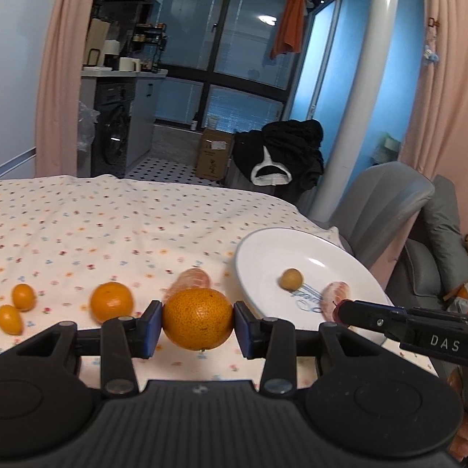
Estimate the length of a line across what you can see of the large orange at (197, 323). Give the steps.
Physical span ≈ 3.4 cm
Edge pixels: (197, 288), (197, 350)
Apparent span = 350 - 288 = 62 px
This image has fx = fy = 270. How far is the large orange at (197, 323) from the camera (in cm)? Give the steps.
Distance = focal length × physical span / apparent span = 270 × 3.4 / 62 = 14.8 cm
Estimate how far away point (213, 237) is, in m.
0.372
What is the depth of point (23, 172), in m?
0.934
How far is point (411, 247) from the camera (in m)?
1.043
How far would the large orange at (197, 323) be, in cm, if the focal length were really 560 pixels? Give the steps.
Distance = focal length × physical span / apparent span = 560 × 3.4 / 62 = 30.7 cm
